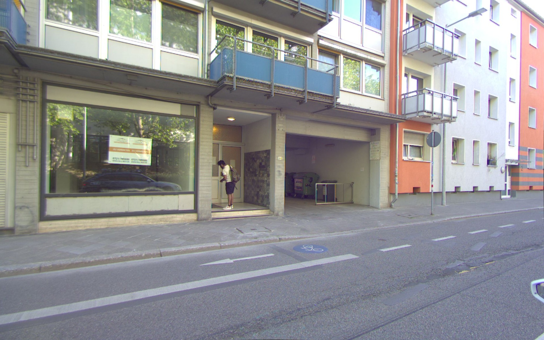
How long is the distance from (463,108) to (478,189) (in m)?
4.83

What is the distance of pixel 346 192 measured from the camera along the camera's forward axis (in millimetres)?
13899

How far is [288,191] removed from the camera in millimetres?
17612

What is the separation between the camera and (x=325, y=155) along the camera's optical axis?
50.3 ft

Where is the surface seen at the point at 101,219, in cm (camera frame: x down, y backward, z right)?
(114, -698, -432)

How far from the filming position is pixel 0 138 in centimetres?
608

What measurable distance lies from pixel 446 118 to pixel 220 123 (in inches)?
394

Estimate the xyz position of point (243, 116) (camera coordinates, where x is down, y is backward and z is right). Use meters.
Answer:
(-1.94, -10.21, -1.13)

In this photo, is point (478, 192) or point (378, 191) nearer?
point (378, 191)

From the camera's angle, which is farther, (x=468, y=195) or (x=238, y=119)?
(x=468, y=195)

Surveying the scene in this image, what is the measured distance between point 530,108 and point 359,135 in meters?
16.9

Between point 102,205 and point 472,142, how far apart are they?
18.5 metres

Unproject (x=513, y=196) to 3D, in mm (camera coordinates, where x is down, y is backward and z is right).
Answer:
(1573, -18563, 15908)

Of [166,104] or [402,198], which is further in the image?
[402,198]

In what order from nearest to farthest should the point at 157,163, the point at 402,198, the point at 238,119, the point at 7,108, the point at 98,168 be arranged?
the point at 7,108 < the point at 238,119 < the point at 402,198 < the point at 157,163 < the point at 98,168

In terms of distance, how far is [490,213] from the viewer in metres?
11.5

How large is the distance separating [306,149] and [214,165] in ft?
24.1

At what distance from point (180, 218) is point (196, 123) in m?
2.66

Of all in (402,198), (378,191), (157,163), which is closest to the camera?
(378,191)

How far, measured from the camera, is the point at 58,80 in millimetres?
6504

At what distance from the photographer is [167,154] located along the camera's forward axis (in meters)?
12.2

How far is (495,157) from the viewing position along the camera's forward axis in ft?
56.7

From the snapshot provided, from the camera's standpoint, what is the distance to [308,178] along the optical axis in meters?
15.3
